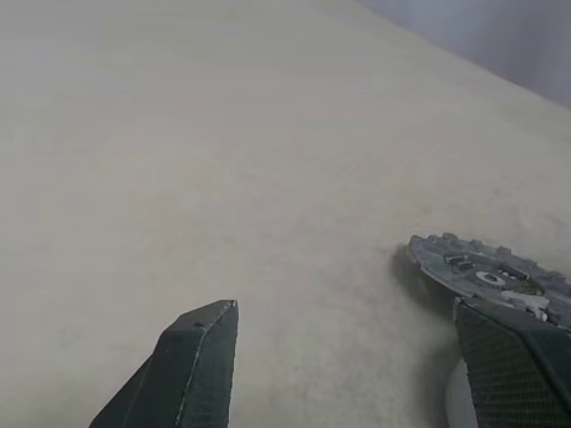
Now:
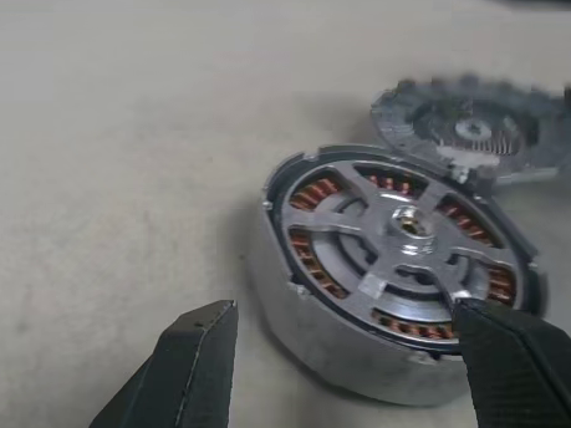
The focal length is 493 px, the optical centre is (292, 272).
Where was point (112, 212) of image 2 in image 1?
hidden
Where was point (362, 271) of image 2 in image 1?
moved
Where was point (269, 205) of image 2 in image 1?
moved
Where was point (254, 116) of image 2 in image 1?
[297, 226]
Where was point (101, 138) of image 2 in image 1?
[170, 253]
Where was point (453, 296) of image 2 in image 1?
hidden
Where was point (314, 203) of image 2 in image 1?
moved
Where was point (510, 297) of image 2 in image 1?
hidden
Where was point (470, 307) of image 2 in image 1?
on the gripper
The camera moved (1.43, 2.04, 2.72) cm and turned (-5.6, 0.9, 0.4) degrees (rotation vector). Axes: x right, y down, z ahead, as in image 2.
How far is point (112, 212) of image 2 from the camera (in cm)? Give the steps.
In image 1: hidden, so can't triangulate
Depth by eye: about 14.8 cm
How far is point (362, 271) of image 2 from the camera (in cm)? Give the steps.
In image 1: it moved, so can't triangulate
Depth by eye: about 12.2 cm
